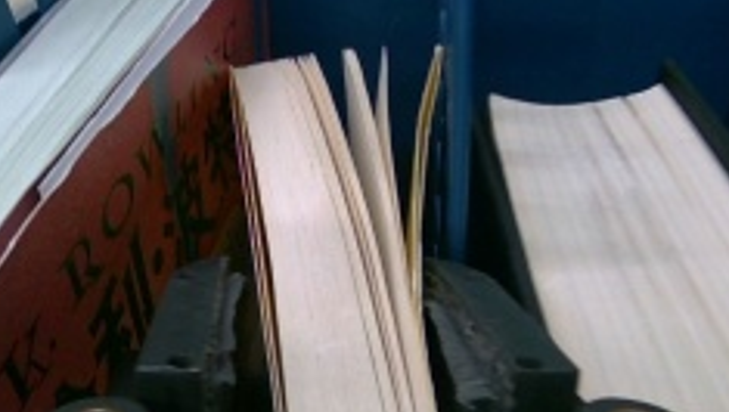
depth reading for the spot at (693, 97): 14.8 cm.
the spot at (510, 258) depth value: 11.6 cm.
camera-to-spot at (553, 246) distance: 12.0 cm.
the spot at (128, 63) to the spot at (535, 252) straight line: 7.6 cm.
